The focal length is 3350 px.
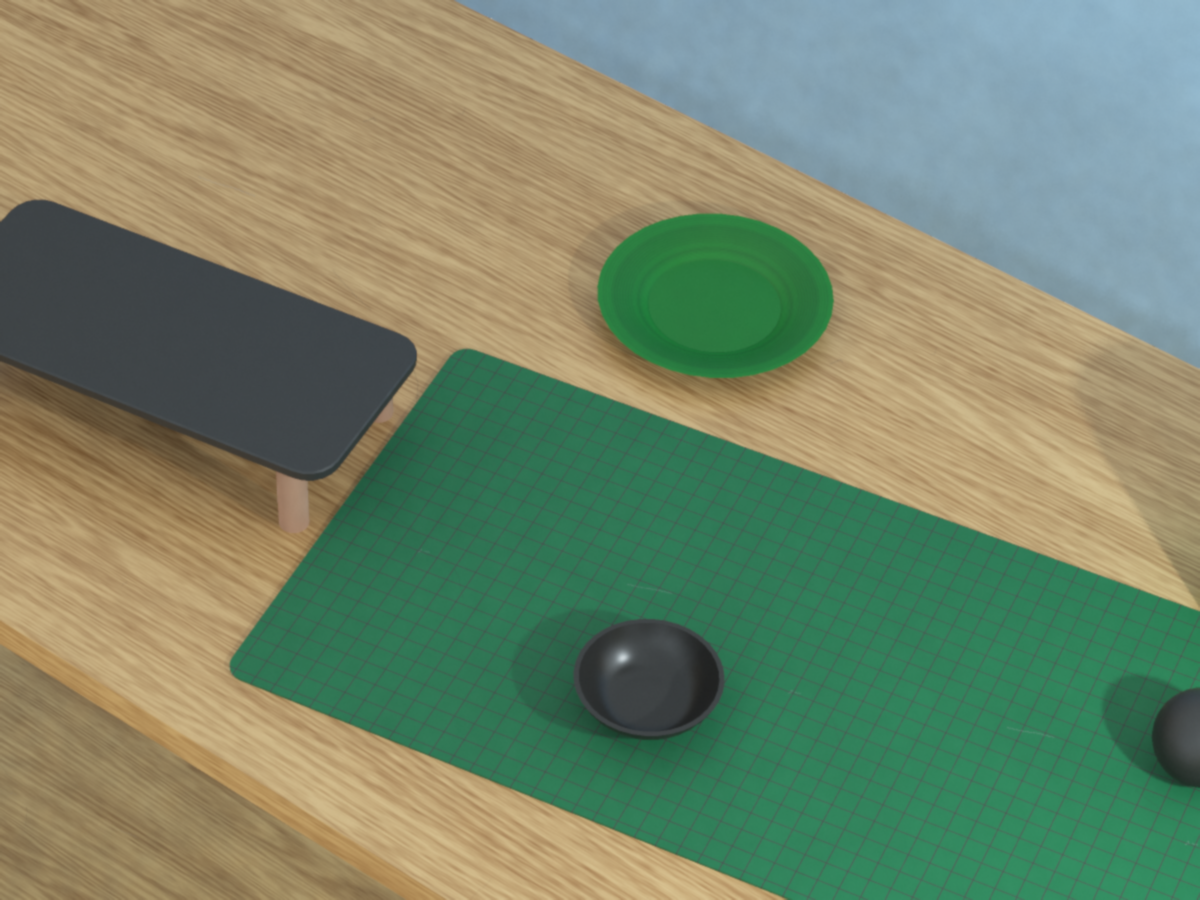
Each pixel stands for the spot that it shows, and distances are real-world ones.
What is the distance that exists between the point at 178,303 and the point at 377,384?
0.466 ft

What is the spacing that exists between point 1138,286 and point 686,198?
0.469m

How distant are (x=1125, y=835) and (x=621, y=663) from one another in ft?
0.999

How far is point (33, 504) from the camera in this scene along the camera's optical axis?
6.675 feet

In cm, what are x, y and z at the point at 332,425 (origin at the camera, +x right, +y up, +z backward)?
(-16.0, 1.5, -200.0)

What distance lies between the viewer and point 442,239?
2205mm

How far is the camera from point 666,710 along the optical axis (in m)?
1.931

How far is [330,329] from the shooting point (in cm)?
205.5

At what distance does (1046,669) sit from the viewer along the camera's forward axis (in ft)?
6.447

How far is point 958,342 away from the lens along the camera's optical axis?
2152mm

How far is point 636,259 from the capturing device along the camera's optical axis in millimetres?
2180

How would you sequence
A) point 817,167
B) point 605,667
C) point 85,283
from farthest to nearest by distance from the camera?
point 817,167
point 85,283
point 605,667

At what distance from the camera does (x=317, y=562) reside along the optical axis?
2006mm

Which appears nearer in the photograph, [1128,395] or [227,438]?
[227,438]

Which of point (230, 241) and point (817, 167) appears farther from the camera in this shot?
point (817, 167)

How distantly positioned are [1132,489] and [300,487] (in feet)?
1.679

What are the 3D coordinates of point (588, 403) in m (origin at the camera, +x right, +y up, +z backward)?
(-0.007, 0.029, -2.103)
